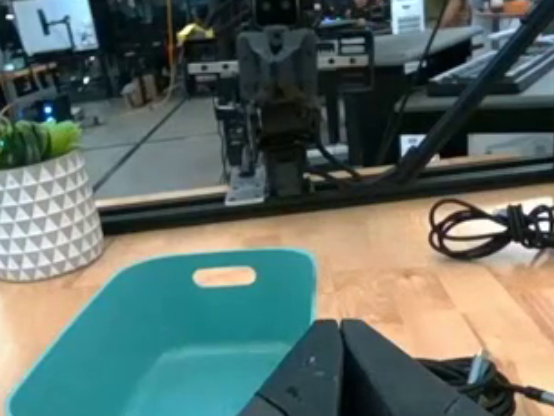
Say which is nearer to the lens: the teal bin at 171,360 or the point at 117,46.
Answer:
Going with the teal bin at 171,360.
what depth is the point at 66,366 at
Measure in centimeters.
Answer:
Somewhere near 34.2 centimeters.
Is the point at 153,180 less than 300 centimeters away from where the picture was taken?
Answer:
Nope
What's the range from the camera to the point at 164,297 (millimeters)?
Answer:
Estimated at 447 millimeters.
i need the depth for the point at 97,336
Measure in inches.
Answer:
I'd estimate 15.1 inches.
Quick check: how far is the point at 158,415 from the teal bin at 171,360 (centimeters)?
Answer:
Close to 5.9 centimeters.
